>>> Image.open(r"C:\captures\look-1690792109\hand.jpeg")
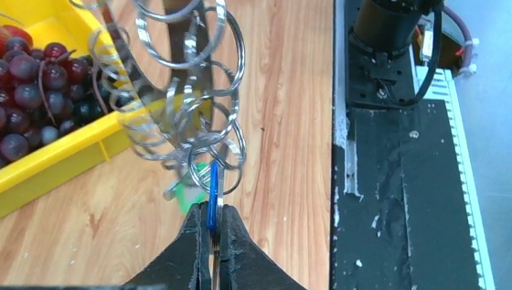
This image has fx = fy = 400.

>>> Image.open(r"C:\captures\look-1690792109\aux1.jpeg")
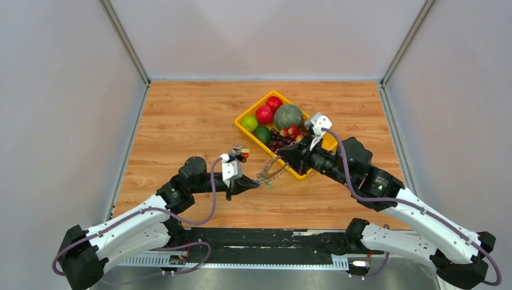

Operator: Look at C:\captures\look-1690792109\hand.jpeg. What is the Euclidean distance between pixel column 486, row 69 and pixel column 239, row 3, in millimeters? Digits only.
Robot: 298
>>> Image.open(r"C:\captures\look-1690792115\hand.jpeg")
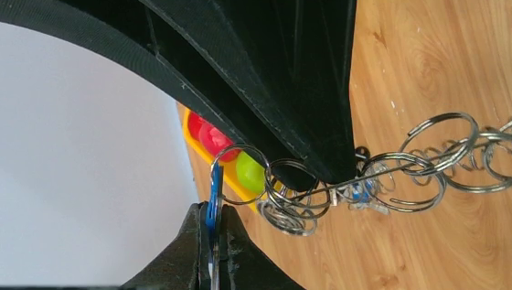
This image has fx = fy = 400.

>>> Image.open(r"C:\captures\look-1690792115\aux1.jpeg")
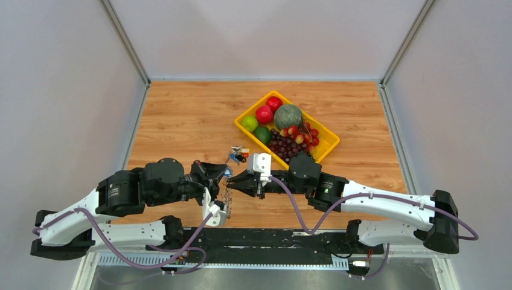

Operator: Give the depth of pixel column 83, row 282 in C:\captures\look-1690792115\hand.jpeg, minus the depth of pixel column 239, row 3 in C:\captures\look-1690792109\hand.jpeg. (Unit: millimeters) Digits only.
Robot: 176
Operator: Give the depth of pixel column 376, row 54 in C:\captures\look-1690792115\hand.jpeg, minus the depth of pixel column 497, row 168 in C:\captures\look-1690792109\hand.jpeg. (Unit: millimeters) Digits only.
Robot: 61
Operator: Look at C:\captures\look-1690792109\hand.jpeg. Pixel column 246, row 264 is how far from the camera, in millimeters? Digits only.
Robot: 90
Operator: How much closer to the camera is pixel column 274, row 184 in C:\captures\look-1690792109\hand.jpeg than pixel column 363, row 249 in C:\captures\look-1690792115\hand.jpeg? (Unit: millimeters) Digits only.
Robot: 135
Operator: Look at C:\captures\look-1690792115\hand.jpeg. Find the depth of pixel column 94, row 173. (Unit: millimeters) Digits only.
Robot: 748
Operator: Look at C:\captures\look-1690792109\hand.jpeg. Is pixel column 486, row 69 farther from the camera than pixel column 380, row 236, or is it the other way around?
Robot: pixel column 486, row 69
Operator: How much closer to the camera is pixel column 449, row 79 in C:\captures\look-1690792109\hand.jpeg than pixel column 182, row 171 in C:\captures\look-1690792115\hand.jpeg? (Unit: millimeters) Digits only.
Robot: 390
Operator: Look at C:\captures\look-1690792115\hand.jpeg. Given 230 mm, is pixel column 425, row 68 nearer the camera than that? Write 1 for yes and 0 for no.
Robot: 0
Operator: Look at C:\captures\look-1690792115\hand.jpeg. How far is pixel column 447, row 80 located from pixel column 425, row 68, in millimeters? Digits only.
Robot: 25
